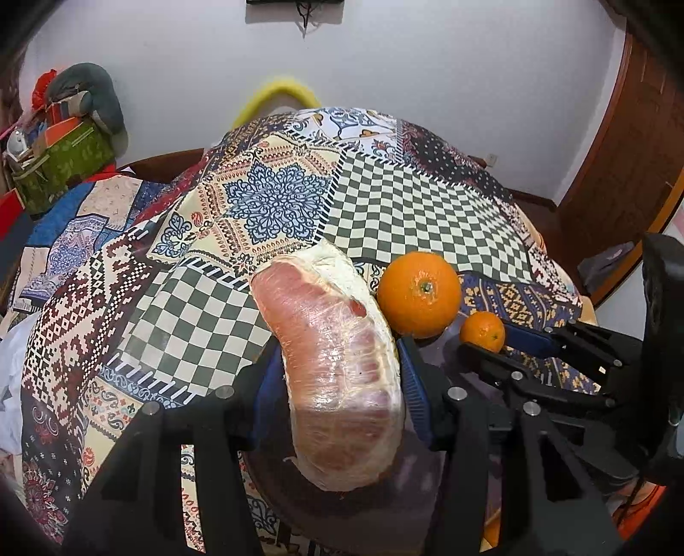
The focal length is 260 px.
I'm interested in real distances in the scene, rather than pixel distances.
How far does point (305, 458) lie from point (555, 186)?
2.41 m

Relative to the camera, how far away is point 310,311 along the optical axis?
110mm

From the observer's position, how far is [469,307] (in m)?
0.22

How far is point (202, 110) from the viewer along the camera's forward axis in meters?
0.95

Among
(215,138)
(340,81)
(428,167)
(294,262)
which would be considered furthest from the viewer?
(215,138)

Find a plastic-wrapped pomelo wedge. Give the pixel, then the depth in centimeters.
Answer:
(333, 364), 9.9 centimeters

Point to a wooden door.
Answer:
[620,179]

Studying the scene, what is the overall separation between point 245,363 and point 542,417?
0.17 meters

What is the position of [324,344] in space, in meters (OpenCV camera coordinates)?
(-0.007, 0.028, 0.103)

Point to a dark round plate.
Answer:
(385, 504)

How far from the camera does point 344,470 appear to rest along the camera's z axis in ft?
0.27

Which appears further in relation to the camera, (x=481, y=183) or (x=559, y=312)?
(x=481, y=183)

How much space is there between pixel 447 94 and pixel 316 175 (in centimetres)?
121.7

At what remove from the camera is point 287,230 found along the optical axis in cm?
26.5

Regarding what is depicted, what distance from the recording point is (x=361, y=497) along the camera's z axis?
0.11 meters

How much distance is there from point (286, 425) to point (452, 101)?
4.888ft

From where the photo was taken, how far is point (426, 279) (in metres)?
0.17

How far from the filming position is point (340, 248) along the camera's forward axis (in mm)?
261

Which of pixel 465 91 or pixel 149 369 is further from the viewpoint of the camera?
pixel 465 91

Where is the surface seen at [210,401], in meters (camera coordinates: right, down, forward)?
(-0.042, 0.040, 0.069)
